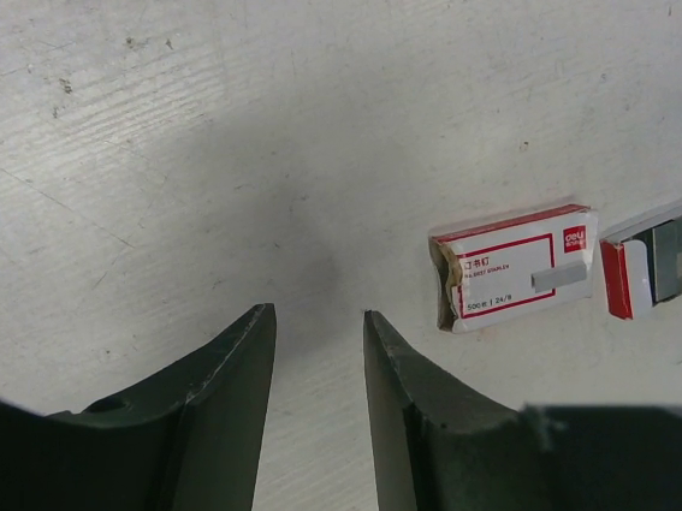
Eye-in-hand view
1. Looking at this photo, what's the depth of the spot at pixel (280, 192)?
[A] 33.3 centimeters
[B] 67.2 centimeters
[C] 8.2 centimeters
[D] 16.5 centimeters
[D] 16.5 centimeters
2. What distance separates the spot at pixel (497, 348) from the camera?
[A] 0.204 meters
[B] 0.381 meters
[A] 0.204 meters
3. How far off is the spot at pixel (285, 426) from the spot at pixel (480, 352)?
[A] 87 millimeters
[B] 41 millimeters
[A] 87 millimeters
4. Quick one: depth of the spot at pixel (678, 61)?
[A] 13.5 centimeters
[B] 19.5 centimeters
[B] 19.5 centimeters
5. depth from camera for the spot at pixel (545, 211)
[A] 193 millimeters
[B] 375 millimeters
[A] 193 millimeters
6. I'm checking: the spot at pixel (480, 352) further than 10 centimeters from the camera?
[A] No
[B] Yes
[B] Yes
